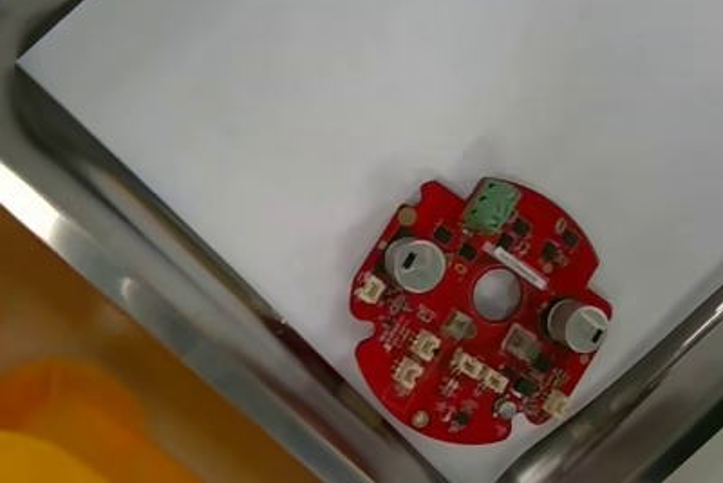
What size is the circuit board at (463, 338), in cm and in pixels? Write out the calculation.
Real span ~ 9.1 cm
Opposite edges: (418, 431), (537, 191)
Span in pixels = sqrt((537 - 418)**2 + (431 - 191)**2) = 268 px
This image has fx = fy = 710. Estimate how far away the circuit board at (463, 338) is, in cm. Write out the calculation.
Depth = focal length * real span / span in pixels = 710 * 9.1 / 268 = 24.1 cm
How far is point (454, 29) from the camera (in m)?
0.223
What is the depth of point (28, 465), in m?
0.169
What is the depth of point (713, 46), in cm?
24.1
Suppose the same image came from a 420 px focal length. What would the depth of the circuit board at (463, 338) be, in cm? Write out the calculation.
Depth = focal length * real span / span in pixels = 420 * 9.1 / 268 = 14.3 cm
